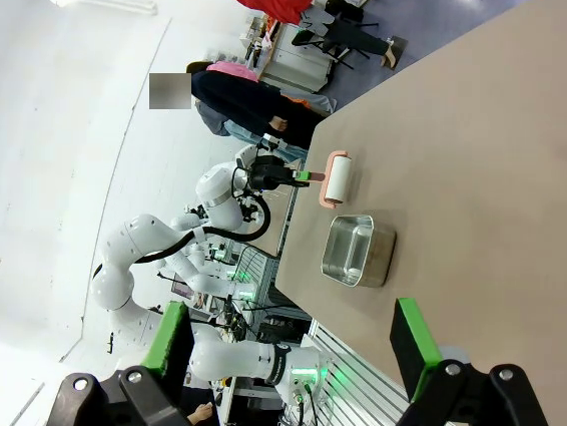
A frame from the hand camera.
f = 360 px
Query: How far is the spot at pixel (67, 130) from where the picture was taken? Roughly is fine. Write numbers in words.
Result: Twelve feet.
Query: Say the depth of the spot at pixel (442, 8). Roughly is fine. Write numbers in words.
Result: Seven feet.
Query: Less than 6 feet between the lens and the spot at pixel (25, 395)? Return a boolean.
Result: False
Query: From this vantage point, how far off is the spot at pixel (319, 78)? Roughly is fine. Write numbers in words.
Result: Thirteen feet.
Query: Checking: how far is the spot at pixel (331, 23) from my camera right now? Roughly is fine. Write numbers in words.
Result: Eight feet.
Query: Can you tell me whether the spot at pixel (50, 241) or the spot at pixel (225, 389) is closer to the camera?
Result: The spot at pixel (225, 389).
